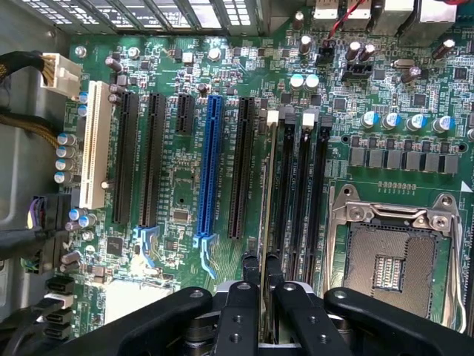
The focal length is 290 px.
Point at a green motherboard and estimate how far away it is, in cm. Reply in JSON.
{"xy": [178, 185], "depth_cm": 19.8}
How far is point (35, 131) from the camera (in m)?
0.194
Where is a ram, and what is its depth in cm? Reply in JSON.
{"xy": [270, 185], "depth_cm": 17.7}
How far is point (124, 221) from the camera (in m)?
0.200
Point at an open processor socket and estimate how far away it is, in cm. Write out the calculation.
Location: (392, 259)
Edge pixels: (325, 250), (459, 262)
Size in pixels = √((459 - 325)² + (262 - 250)²) = 135 px
Actual size ≈ 7.5 cm
Depth = focal length × actual size / size in pixels = 290 × 7.5 / 135 = 16.1 cm
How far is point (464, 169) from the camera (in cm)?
16.9
